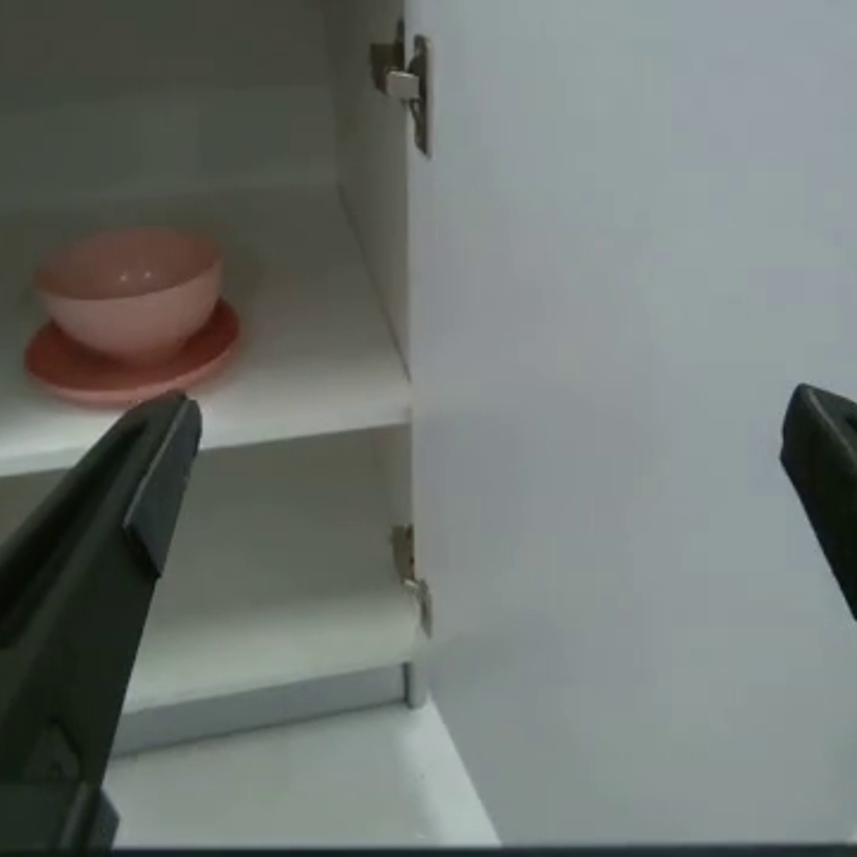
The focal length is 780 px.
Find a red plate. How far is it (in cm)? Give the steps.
Location: (198, 360)
Edge pixels: (26, 373), (236, 346)
Size in the image = √((236 - 26)² + (373 - 346)²) = 212 px
Real size ≈ 15.4 cm
Distance = focal length · real size / size in the image = 780 · 15.4 / 212 = 56.7 cm
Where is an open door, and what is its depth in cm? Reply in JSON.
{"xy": [705, 360], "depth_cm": 24.4}
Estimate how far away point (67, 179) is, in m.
0.846
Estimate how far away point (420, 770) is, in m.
0.755
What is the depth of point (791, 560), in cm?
22.8
